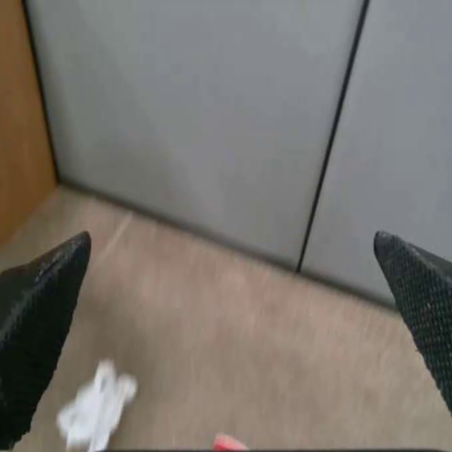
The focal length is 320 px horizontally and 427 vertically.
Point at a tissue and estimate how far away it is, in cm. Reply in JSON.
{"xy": [96, 400], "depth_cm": 40.0}
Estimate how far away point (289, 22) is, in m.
0.40
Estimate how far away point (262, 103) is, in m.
0.47
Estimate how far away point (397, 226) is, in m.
0.48
